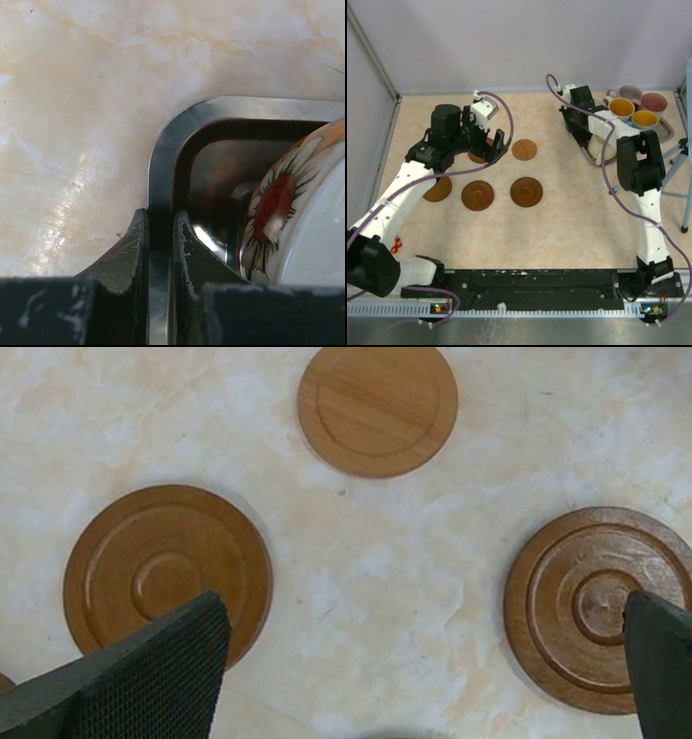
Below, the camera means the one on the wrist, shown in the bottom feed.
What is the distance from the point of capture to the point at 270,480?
1.280 feet

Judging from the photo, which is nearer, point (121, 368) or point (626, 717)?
point (626, 717)

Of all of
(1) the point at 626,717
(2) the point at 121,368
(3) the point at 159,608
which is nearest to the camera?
(1) the point at 626,717

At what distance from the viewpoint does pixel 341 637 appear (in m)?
0.370

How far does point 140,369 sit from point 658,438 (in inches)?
11.86

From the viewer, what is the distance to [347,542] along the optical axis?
0.379 meters

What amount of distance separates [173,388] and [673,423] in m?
0.288

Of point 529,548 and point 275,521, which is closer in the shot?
point 529,548

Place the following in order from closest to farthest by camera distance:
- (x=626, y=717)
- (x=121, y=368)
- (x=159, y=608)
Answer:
1. (x=626, y=717)
2. (x=159, y=608)
3. (x=121, y=368)

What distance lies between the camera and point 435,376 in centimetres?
38.3

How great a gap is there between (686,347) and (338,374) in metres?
0.204

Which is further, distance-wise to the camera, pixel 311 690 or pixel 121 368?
pixel 121 368

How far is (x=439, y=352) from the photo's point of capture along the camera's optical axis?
15.44 inches

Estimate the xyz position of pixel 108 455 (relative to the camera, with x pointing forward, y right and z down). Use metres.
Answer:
(0.403, -0.133, -0.050)

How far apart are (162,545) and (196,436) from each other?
66mm

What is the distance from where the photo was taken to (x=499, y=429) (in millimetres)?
380

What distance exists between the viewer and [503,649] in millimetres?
359

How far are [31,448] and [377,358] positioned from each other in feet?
0.671

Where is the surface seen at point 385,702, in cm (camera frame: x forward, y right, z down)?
(36.2, 2.2, 8.3)

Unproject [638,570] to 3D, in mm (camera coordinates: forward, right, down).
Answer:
(350, 156, 15)

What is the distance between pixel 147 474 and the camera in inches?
15.70

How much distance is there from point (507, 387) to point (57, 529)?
265 millimetres

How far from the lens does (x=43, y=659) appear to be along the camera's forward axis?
387 mm
